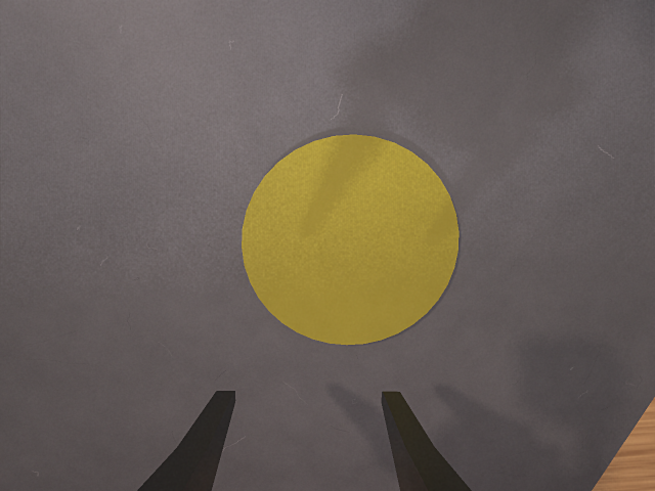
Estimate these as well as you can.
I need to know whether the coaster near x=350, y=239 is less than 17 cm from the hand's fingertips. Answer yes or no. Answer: yes
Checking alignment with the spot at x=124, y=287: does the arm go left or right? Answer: left
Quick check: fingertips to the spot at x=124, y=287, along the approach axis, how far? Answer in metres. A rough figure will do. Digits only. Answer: 0.06
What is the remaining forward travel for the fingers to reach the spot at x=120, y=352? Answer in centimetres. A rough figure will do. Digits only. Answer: 6
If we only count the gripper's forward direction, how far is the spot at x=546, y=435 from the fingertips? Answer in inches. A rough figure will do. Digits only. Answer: 2
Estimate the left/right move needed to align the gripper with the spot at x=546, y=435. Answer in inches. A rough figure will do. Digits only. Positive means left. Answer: -5
